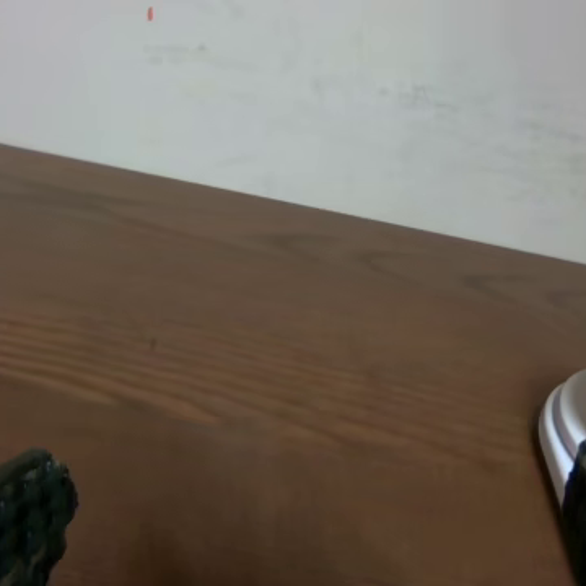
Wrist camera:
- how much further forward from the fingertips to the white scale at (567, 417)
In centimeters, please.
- About 18.8 cm
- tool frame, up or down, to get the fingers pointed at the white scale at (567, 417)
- Down
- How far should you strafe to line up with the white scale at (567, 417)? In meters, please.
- 0.151 m to the right
